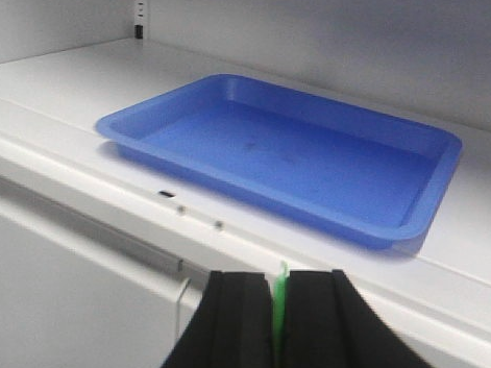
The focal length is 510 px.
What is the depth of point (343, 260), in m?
0.401
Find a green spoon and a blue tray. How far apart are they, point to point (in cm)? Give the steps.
Green spoon: pixel (280, 304), depth ~ 10.3 cm
Blue tray: pixel (287, 151), depth ~ 56.0 cm
Difference across the image ~ 5.1 cm
Depth difference = 56.0 - 10.3 = 45.7 cm
Total distance = sqrt(difference across the image**2 + depth difference**2) = sqrt(5.1**2 + 45.7**2) = 46.0 cm
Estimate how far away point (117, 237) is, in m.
0.460
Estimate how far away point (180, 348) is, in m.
0.086
